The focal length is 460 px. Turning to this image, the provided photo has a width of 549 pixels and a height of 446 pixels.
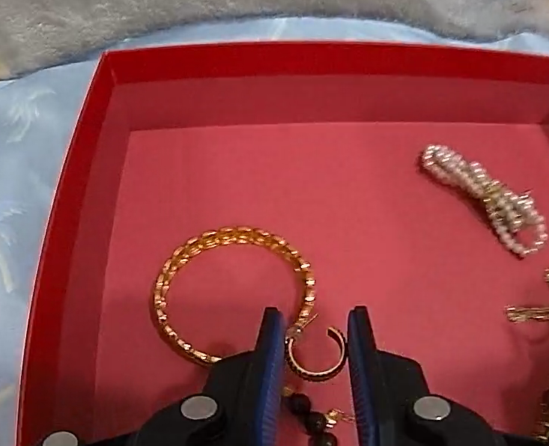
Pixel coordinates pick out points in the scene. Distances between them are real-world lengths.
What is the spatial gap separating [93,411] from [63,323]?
3.7cm

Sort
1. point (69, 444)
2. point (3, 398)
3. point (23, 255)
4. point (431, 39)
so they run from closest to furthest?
1. point (69, 444)
2. point (3, 398)
3. point (23, 255)
4. point (431, 39)

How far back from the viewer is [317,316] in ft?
0.551

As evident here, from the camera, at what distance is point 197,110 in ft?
0.688

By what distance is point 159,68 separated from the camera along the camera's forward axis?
18.9 cm

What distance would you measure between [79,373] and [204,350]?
0.149 ft

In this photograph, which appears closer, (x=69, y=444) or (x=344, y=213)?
(x=69, y=444)

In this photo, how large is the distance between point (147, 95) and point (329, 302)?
0.122 meters

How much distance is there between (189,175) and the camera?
0.203 metres

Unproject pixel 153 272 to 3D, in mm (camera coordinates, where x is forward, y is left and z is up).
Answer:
(177, 48, -19)

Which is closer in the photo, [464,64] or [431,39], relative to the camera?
[464,64]

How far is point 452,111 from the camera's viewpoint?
0.217 metres

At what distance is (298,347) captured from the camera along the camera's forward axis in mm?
161

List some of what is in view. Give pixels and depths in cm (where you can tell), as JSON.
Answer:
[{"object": "gold bangle", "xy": [232, 291]}, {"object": "red tray", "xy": [67, 194], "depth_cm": 14.5}, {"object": "gold hoop earring", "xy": [314, 358]}]

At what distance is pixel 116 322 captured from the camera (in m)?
0.165

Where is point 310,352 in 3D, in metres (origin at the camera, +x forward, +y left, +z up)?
(0.160, -0.012, -0.046)

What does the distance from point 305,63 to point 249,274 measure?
0.094 meters

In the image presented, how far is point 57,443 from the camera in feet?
0.223
